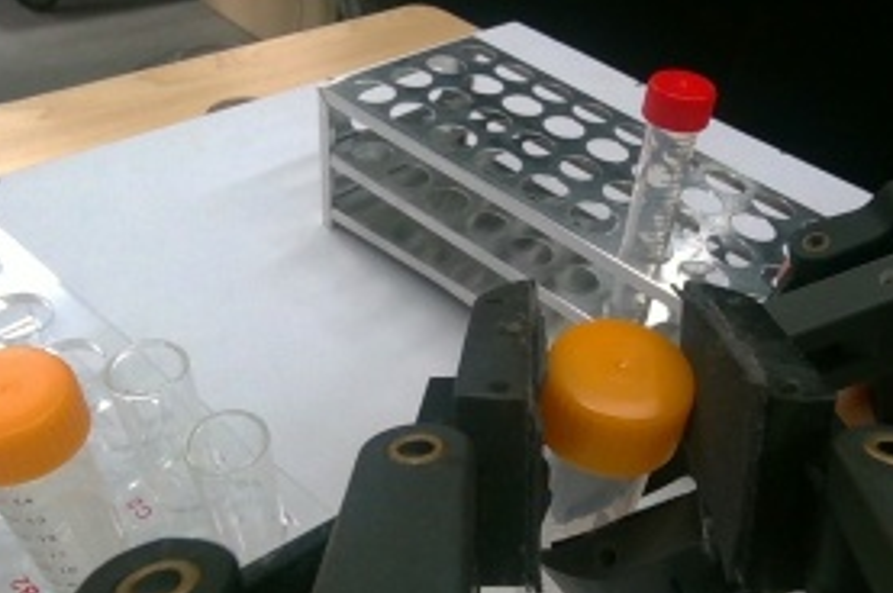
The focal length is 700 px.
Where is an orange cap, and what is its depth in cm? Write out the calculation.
Location: (617, 398)
Opposite edges: (602, 475), (630, 323)
Span in pixels = sqrt((630 - 602)^2 + (475 - 323)^2) = 155 px
True span: about 2.1 cm
Distance = focal length * true span / span in pixels = 700 * 2.1 / 155 = 9.5 cm
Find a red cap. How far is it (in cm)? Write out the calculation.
Location: (681, 95)
Opposite edges: (645, 94), (712, 107)
Span in pixels = sqrt((712 - 645)^2 + (107 - 94)^2) = 68 px
True span: about 2.0 cm
Distance = focal length * true span / span in pixels = 700 * 2.0 / 68 = 20.6 cm
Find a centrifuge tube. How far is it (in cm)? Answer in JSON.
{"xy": [4, 404], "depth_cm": 10.7}
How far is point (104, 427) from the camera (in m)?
0.167
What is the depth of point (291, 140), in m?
0.395
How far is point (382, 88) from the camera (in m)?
0.305
